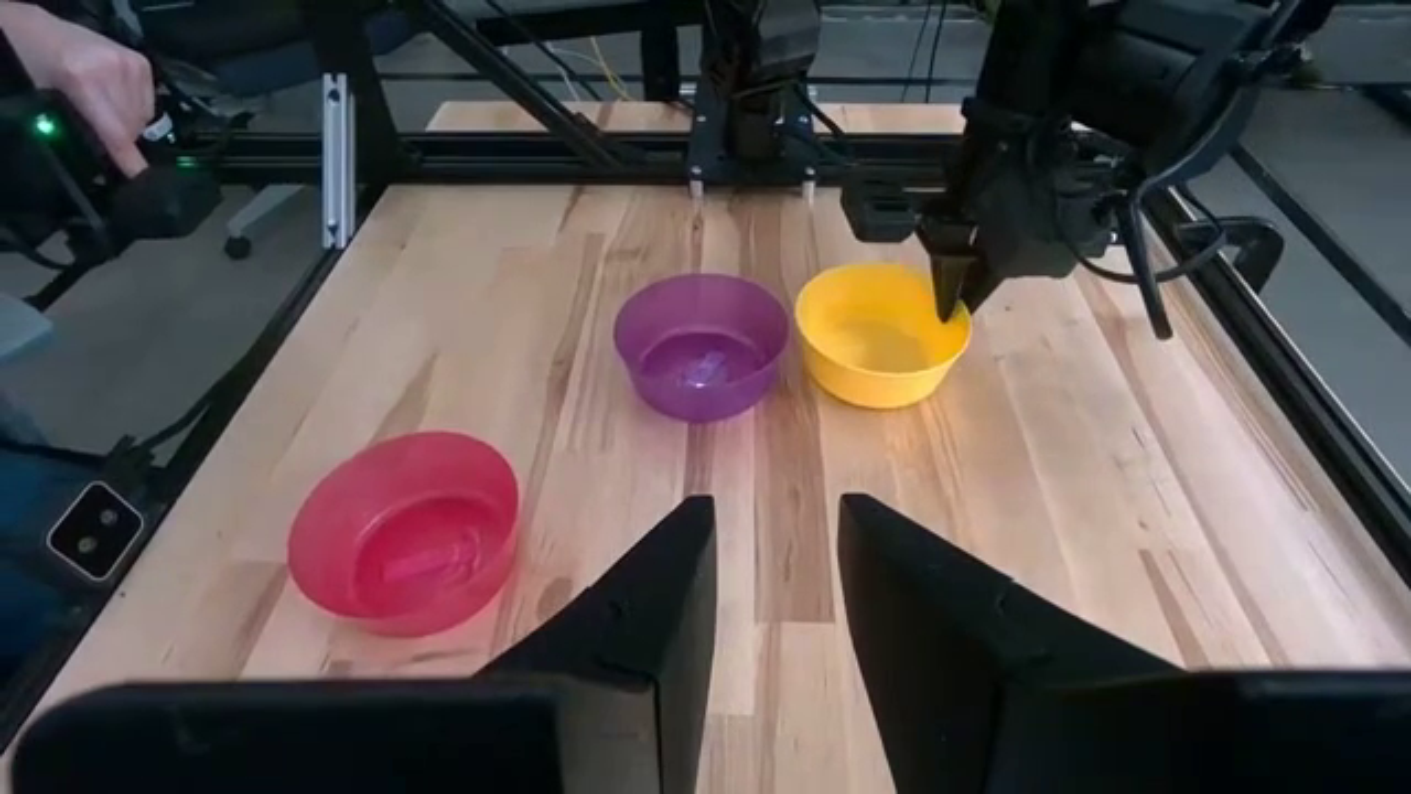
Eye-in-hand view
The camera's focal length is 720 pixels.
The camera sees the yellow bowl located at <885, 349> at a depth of 52 cm.
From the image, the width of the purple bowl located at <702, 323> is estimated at 12 cm.
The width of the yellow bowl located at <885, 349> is 12 cm.
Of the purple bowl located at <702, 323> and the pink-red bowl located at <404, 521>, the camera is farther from the purple bowl.
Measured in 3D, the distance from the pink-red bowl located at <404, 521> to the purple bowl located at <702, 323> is 25 cm.
